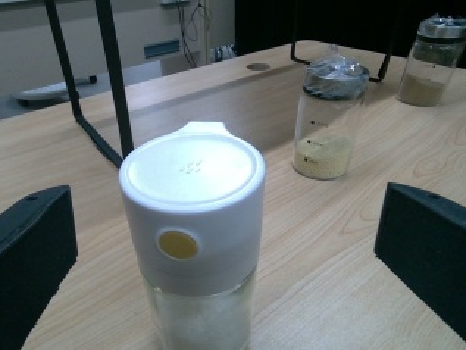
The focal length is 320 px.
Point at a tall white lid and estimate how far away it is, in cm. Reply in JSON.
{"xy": [194, 221], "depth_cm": 13.7}
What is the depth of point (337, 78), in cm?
33.7
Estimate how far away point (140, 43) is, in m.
1.688
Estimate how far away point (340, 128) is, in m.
0.363
